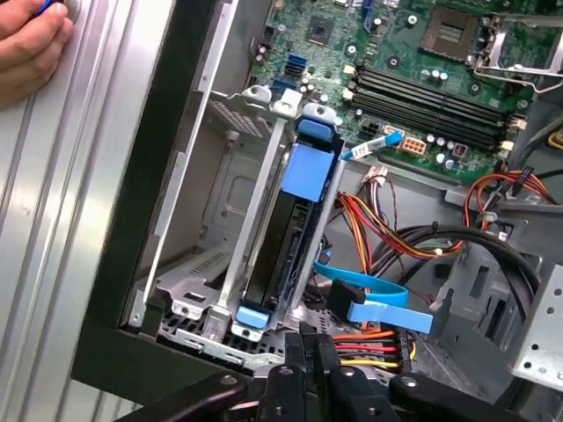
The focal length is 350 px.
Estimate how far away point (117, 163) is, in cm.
35.4
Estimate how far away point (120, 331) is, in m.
0.178
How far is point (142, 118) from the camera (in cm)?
17.1
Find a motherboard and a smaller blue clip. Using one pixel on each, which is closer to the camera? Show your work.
Motherboard: at (422, 70), depth ≈ 30.8 cm
Smaller blue clip: at (250, 314), depth ≈ 18.5 cm
Compare the depths: 18.5 < 30.8
Closer to the camera: smaller blue clip
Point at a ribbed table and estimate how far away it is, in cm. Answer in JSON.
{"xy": [54, 263], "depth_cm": 36.6}
